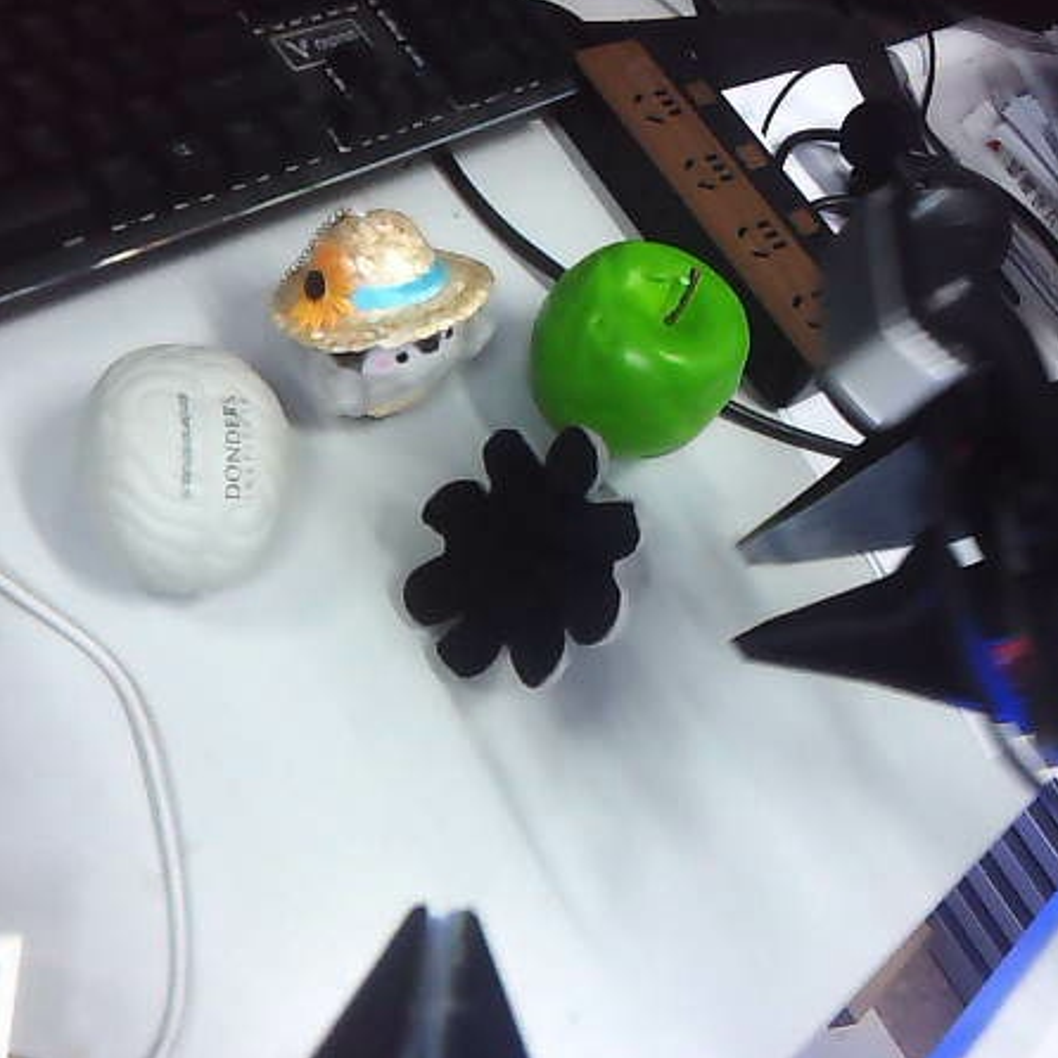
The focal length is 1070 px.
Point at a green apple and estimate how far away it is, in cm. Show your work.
Pixel: (639, 338)
Edges: (546, 303), (732, 393)
Size in pixels = sqrt((732 - 546)**2 + (393 - 303)**2) = 207 px
Physical size ~ 7.6 cm
Distance = focal length * physical size / size in pixels = 1070 * 7.6 / 207 = 39.3 cm
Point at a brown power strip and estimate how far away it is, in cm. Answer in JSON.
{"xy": [746, 226], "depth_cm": 49.2}
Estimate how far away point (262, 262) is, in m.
0.401
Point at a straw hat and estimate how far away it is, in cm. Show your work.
Pixel: (371, 285)
Edges: (308, 251), (435, 331)
Size in pixels = sqrt((435 - 308)**2 + (331 - 251)**2) = 150 px
Physical size ~ 4.9 cm
Distance = focal length * physical size / size in pixels = 1070 * 4.9 / 150 = 35.0 cm
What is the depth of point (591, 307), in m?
0.380
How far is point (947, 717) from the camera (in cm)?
44.5
